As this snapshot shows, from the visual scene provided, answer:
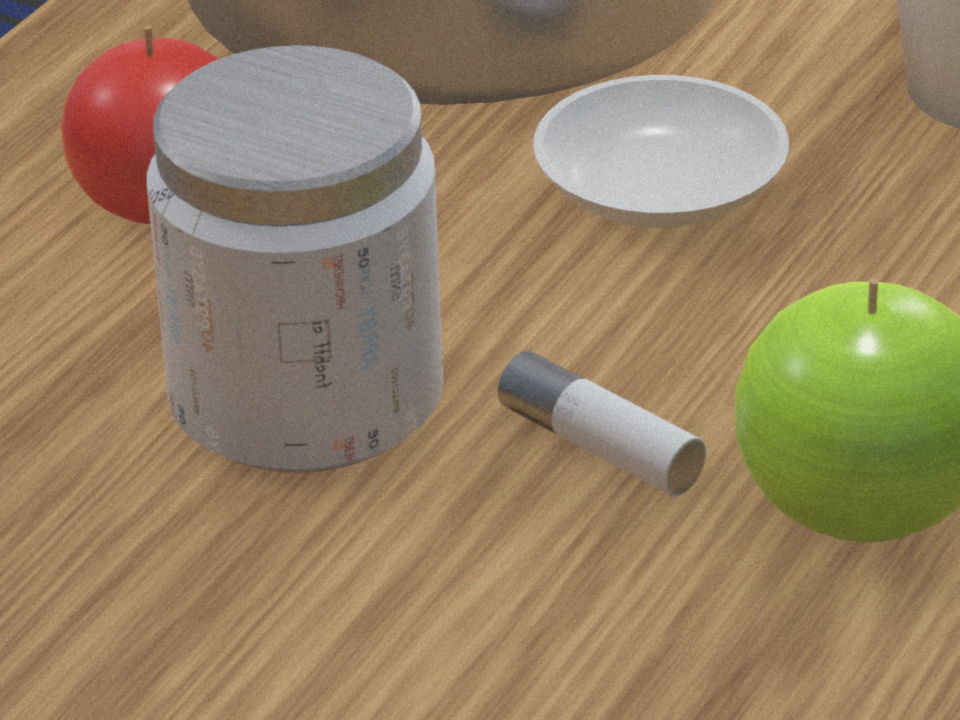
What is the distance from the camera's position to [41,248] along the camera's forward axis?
3.642 ft

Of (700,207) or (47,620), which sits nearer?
(47,620)

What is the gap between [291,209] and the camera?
3.137 ft

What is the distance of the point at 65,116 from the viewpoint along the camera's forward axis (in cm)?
110.2

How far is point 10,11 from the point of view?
2.508 metres

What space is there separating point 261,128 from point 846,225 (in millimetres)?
223

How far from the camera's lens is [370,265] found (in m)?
0.972

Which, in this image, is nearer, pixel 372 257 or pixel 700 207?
pixel 372 257

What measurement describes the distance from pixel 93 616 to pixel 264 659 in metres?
0.052

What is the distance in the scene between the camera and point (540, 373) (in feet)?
3.344

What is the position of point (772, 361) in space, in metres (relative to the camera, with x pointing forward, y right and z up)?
(0.955, 0.080, 0.000)

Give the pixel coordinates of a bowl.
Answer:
[661, 149]

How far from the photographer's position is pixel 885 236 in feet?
3.620

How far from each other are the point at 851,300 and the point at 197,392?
190 mm

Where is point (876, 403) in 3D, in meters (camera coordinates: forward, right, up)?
(0.938, 0.106, -0.012)

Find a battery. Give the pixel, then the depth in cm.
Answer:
[602,423], 100.3 cm

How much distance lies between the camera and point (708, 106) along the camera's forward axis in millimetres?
1145

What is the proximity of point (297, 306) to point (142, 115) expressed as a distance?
13.8 cm
